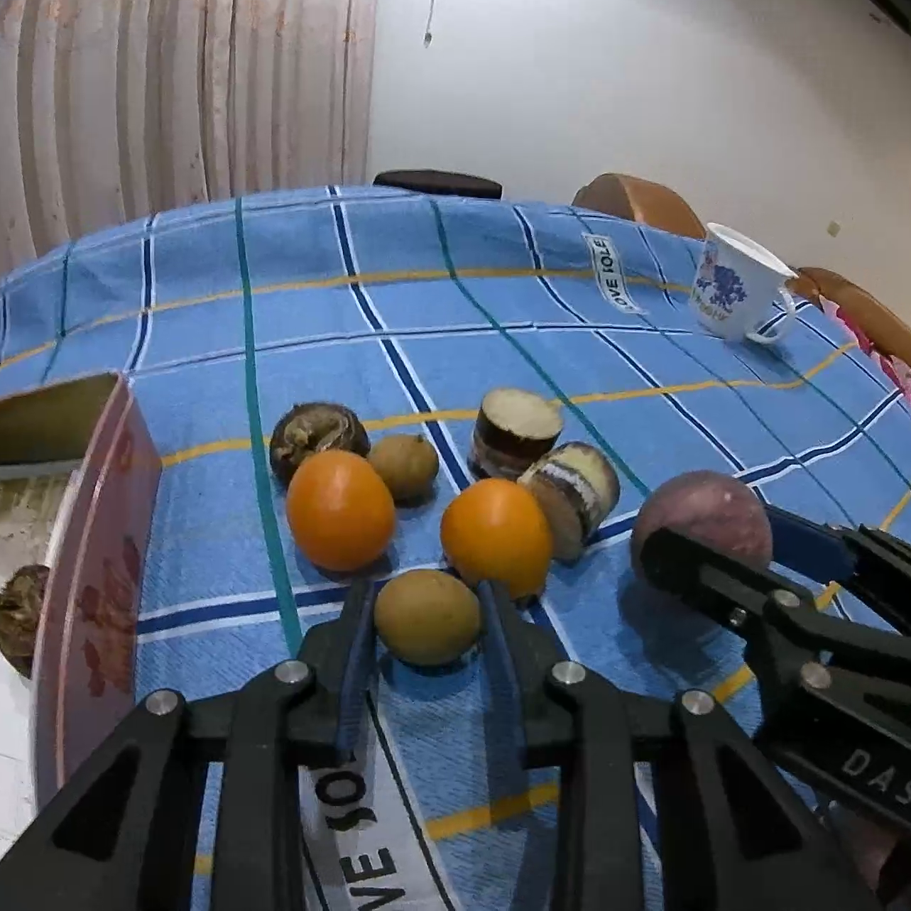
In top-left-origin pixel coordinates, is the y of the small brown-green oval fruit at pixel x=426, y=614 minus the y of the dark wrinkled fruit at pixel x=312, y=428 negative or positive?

positive

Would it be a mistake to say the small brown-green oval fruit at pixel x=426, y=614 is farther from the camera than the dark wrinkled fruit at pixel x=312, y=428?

yes

